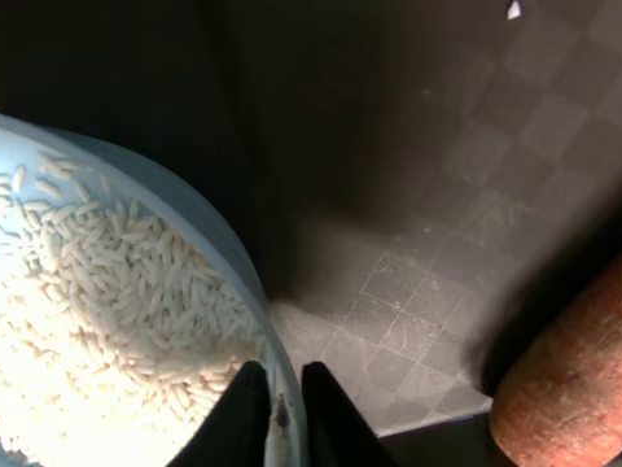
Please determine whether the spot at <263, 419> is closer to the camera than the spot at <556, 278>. yes
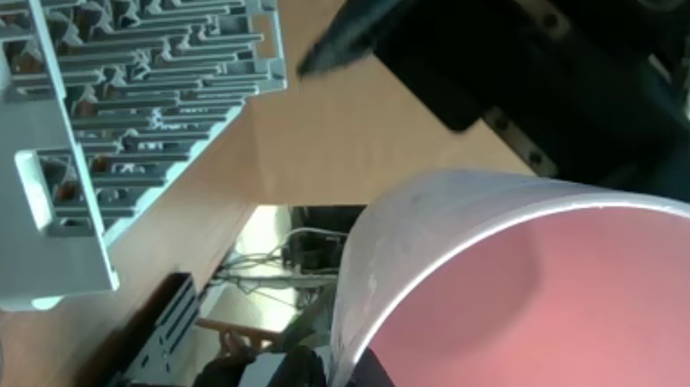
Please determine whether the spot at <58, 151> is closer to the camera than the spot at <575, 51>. no
